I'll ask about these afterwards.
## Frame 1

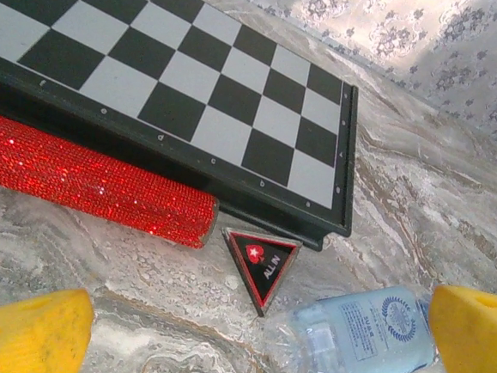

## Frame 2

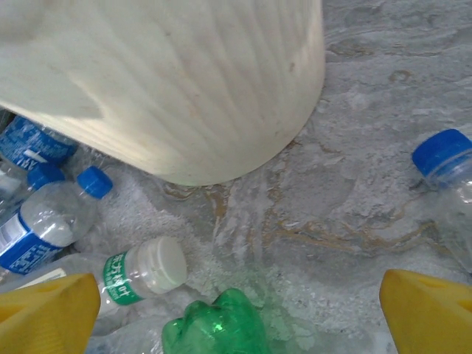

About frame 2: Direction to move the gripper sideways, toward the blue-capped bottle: right.
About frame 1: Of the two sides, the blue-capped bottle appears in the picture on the right.
